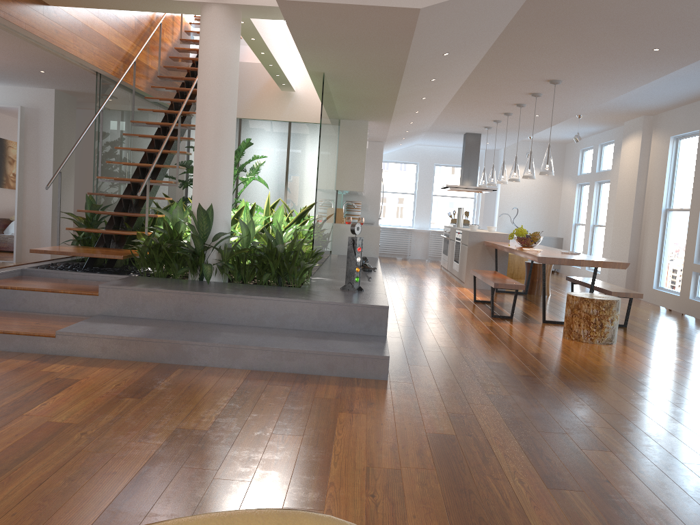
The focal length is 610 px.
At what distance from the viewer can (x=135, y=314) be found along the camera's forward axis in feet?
14.4

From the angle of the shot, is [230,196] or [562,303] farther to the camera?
[562,303]

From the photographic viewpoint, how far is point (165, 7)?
4.97m

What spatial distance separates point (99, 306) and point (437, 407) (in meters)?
2.58

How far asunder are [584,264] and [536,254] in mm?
492

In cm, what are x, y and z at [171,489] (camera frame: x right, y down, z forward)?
(-64, 81, 217)

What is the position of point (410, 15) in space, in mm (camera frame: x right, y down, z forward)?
(378, -1543, 3785)

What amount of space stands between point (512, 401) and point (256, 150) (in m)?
6.66

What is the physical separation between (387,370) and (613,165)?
26.7 feet

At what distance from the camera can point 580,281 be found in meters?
7.09

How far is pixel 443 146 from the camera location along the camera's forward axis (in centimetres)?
1331

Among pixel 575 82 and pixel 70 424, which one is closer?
pixel 70 424

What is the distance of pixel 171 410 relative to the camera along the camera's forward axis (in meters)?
2.97

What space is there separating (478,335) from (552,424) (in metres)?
2.24

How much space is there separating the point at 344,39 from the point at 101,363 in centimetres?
278

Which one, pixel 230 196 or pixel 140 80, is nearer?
pixel 230 196

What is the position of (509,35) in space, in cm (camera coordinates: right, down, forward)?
(129, -184, 491)

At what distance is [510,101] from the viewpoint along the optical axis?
7674mm

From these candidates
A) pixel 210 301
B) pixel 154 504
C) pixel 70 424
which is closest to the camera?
pixel 154 504

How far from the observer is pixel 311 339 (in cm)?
406

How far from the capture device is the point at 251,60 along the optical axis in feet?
29.6

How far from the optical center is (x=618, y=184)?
972cm

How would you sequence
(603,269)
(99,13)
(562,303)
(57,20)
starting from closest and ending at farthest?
1. (57,20)
2. (99,13)
3. (562,303)
4. (603,269)
